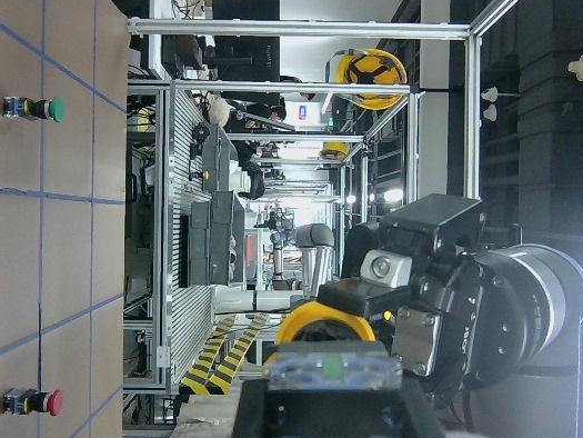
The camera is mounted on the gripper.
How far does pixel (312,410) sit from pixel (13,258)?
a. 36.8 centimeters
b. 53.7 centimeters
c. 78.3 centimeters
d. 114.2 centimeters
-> c.
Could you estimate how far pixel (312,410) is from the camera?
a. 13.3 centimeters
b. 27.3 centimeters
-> a.
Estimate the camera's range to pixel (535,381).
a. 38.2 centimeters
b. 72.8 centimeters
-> a.
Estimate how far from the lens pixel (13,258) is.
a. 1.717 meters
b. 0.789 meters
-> b.
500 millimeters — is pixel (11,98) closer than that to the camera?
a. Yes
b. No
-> b.
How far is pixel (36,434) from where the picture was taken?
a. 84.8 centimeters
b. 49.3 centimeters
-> a.
